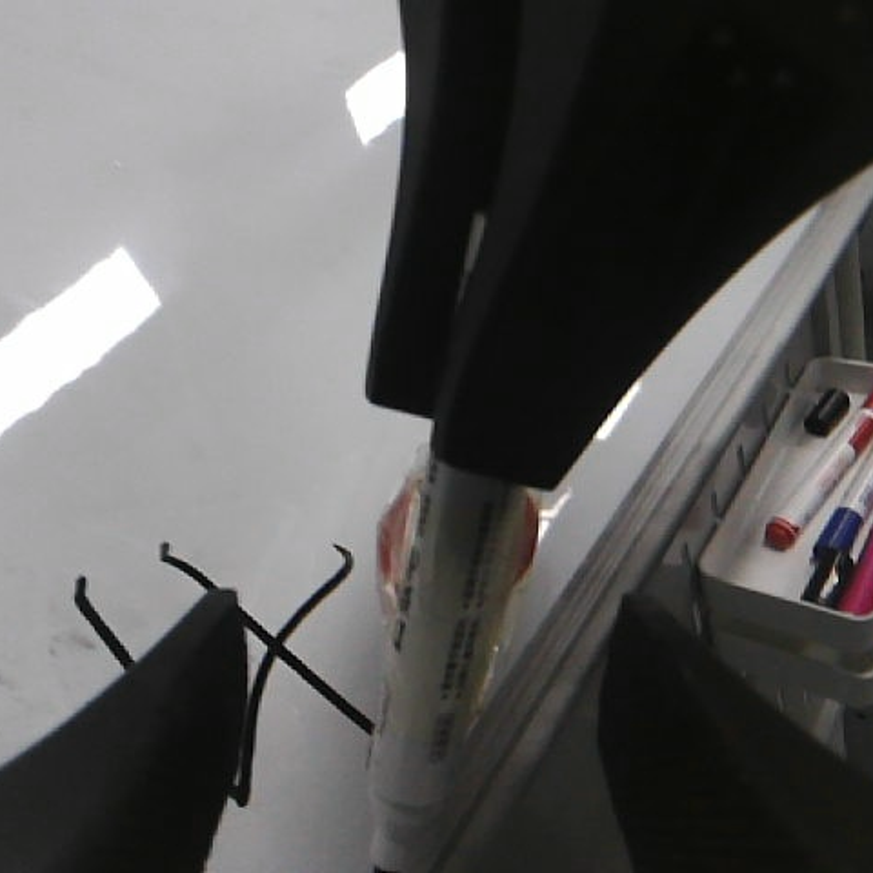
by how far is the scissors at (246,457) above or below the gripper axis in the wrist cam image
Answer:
The camera can't see the scissors from here.
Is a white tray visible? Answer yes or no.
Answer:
Yes
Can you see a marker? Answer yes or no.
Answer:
Yes
